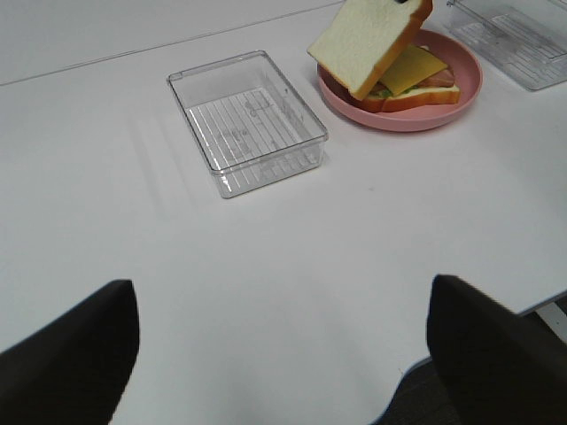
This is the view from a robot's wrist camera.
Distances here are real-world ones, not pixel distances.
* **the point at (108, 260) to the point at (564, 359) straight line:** 0.42 m
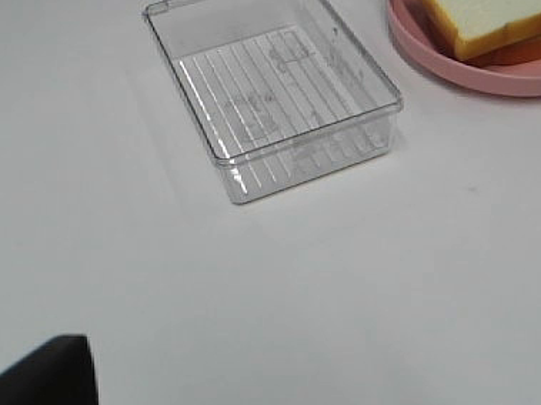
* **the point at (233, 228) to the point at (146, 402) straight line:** 0.13 m
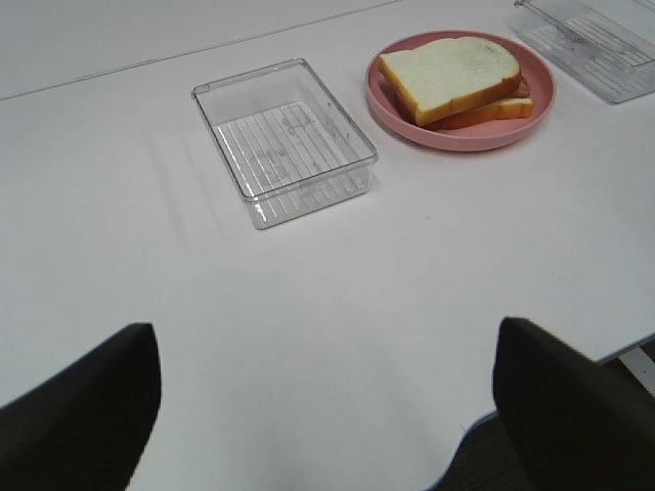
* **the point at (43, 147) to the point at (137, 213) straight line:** 0.17 m
